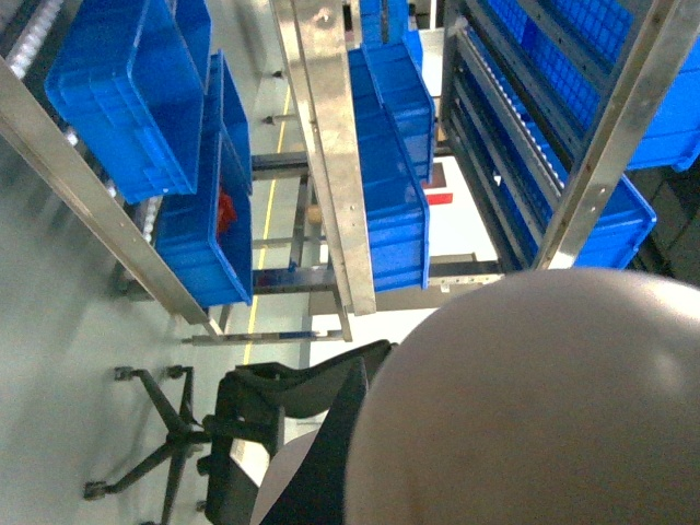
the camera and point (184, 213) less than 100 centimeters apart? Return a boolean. false
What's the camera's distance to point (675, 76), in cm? 72.5 centimeters
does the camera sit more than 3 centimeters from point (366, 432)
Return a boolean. true
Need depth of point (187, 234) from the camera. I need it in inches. 48.3 inches
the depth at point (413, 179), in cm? 115.7 centimeters
